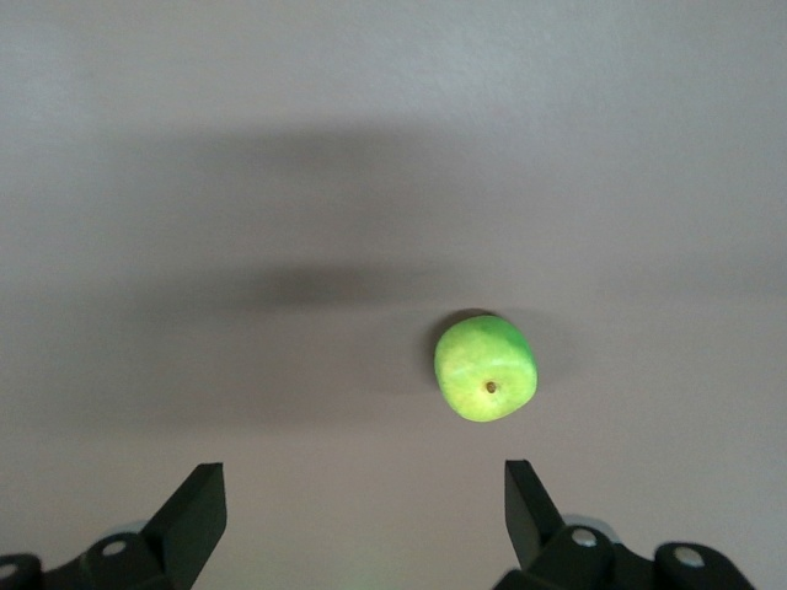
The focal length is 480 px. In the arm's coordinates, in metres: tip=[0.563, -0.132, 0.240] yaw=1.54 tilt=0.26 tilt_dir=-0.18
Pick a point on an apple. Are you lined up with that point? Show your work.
Apple: pixel (485, 363)
Going straight down, the gripper lands at: (391, 262)
Offset right in the picture ≈ 0.071 m
Offset up in the picture ≈ -0.059 m
Picture right, in the arm's axes = (cos(yaw), sin(yaw)) = (cos(1.54), sin(1.54)) = (0.031, 1.000)
Picture up, in the arm's axes = (-sin(yaw), cos(yaw)) = (-1.000, 0.031)
Move = offset right × picture right + offset up × picture up = 0.071 × (0.031, 1.000) + (-0.059) × (-1.000, 0.031) = (0.061, 0.069) m
Target = tip + move = (0.563, -0.132) + (0.061, 0.069) = (0.624, -0.063) m
Length of the move = √(0.061² + 0.069²) = 0.092 m
Lined up (within 0.02 m)? 0.092 ≥ 0.02, so no
